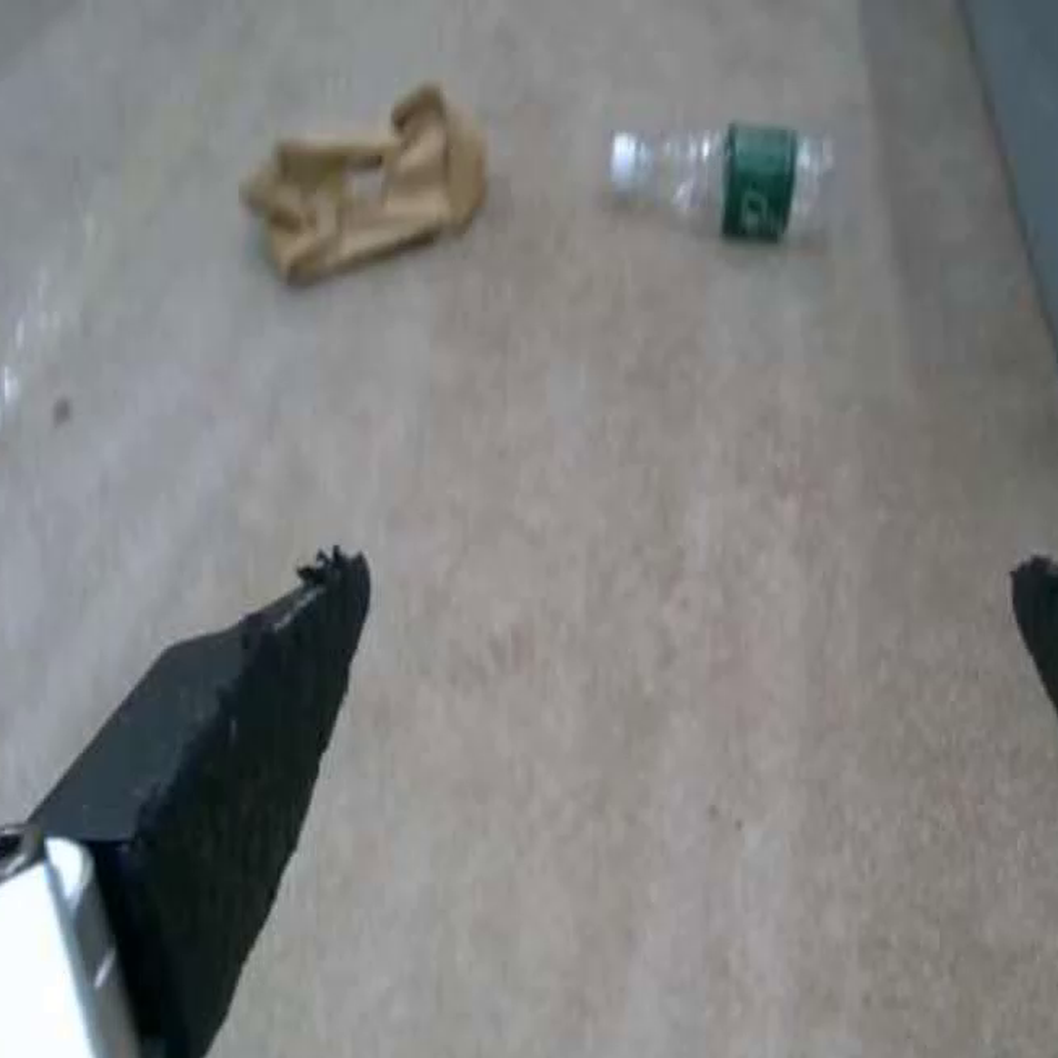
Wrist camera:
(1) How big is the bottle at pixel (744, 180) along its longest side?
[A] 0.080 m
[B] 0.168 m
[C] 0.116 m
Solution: B
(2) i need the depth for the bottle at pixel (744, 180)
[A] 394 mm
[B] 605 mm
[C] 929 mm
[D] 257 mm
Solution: B
